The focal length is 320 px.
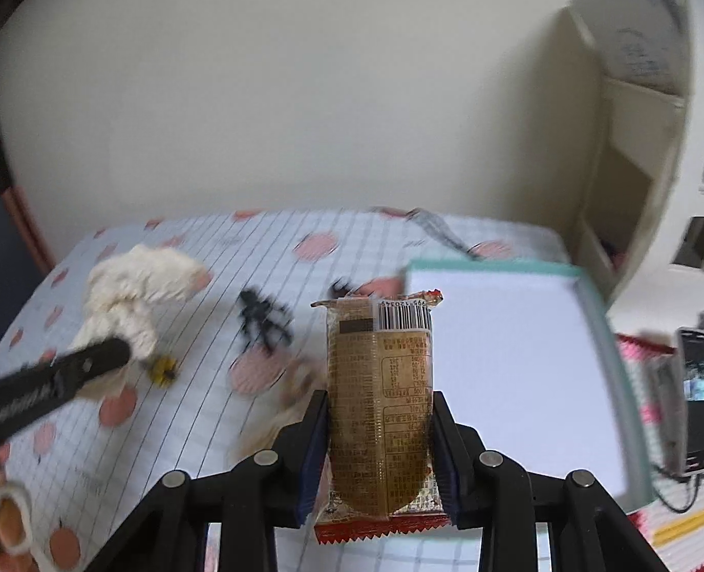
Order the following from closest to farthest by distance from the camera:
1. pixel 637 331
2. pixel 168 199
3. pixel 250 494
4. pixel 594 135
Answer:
pixel 250 494
pixel 637 331
pixel 594 135
pixel 168 199

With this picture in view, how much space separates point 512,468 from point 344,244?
1.370 ft

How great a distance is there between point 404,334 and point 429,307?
0.059 ft

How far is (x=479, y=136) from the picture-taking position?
18.25 inches

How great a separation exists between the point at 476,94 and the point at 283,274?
0.417m

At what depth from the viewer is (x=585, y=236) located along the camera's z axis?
44.7 centimetres

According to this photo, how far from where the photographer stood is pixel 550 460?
19.7 cm

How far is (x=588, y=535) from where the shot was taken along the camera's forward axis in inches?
1.41

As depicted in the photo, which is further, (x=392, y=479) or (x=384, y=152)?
(x=384, y=152)

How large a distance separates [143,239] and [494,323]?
0.708 metres

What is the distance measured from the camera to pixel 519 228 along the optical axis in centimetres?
45.8

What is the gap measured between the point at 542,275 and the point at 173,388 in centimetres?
46.0

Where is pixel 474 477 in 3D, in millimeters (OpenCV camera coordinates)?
(32, 50, 67)

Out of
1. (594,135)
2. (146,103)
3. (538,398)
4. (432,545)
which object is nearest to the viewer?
(432,545)

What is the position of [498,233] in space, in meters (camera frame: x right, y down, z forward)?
(0.226, -0.086, 0.450)

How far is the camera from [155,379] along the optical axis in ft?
0.939

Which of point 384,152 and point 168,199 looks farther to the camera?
point 168,199

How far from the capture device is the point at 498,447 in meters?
0.217

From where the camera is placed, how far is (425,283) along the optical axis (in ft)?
1.217

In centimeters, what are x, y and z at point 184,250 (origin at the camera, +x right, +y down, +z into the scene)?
(-31.2, -7.1, 52.5)

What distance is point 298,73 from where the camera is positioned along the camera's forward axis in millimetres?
462

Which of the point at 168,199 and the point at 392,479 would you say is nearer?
the point at 392,479

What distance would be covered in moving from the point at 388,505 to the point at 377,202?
56.5cm
